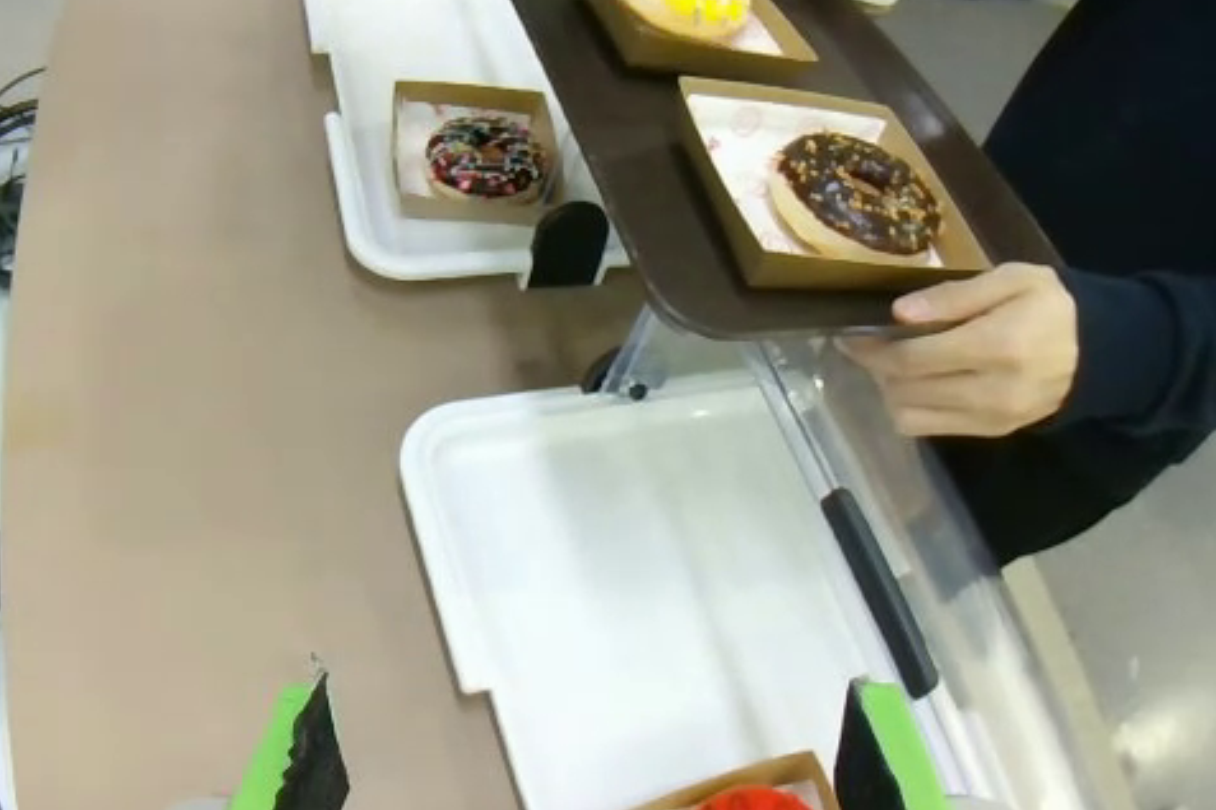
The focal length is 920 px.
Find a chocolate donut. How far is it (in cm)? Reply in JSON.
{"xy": [480, 154], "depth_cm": 68.1}
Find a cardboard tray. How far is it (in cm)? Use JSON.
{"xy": [646, 47], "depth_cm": 48.6}
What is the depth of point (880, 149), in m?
0.462
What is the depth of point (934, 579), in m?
0.379
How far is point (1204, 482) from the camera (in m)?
2.181
